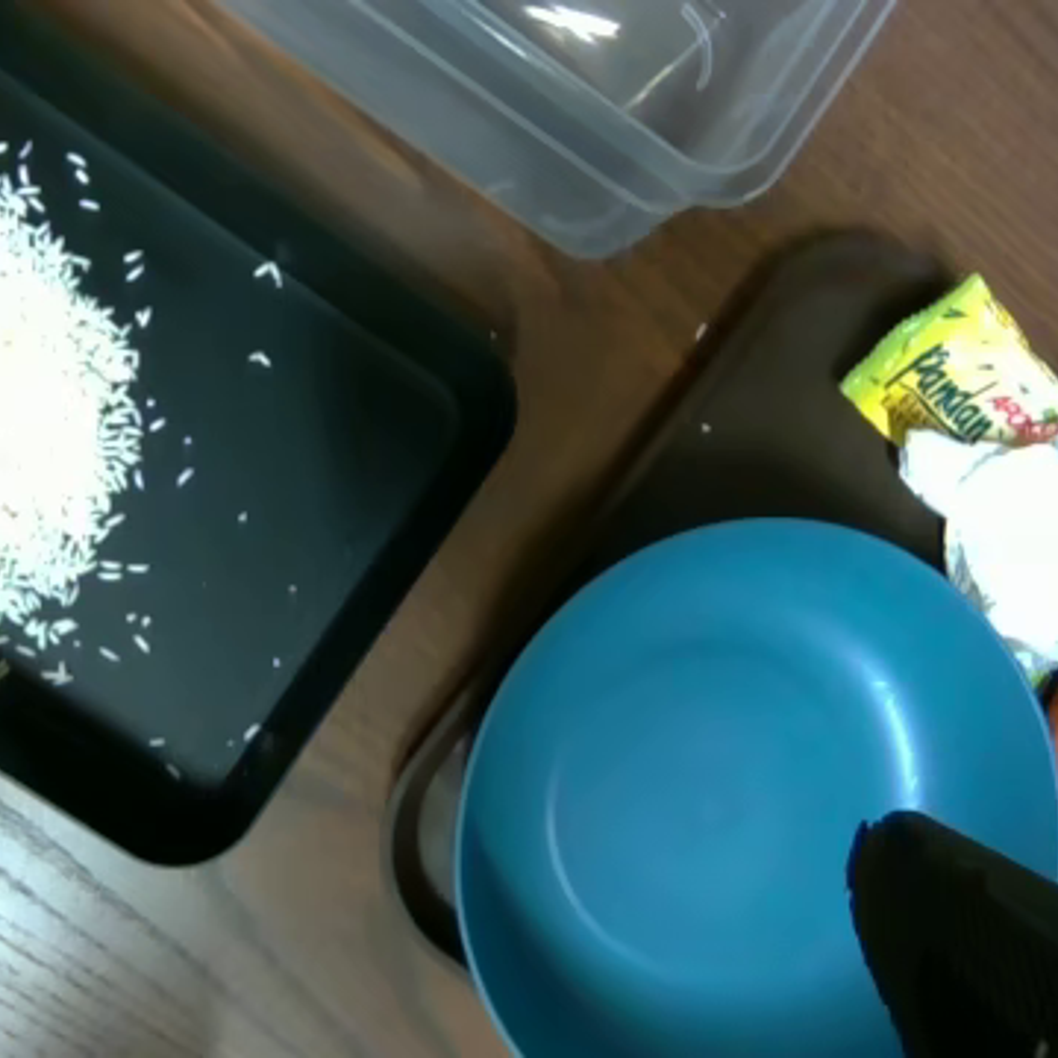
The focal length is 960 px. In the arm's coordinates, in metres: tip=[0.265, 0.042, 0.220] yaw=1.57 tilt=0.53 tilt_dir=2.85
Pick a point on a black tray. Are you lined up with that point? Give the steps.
Black tray: pixel (342, 442)
Going straight down, the gripper lands at: (277, 663)
Error right in the image: about 0.021 m
Error up in the image: about 0.075 m
Image right, in the arm's axes = (cos(yaw), sin(yaw)) = (cos(1.57), sin(1.57)) = (0.001, 1.000)
Image up, in the arm's axes = (-sin(yaw), cos(yaw)) = (-1.000, 0.001)
Move = error right * image right + error up * image up = 0.021 * (0.001, 1.000) + 0.075 * (-1.000, 0.001) = (-0.075, 0.021) m
Target = tip + move = (0.265, 0.042) + (-0.075, 0.021) = (0.190, 0.063) m
Length of the move = sqrt((-0.075)^2 + 0.021^2) = 0.078 m
Lined up (within 0.02 m)? 0.078 >= 0.02, so no
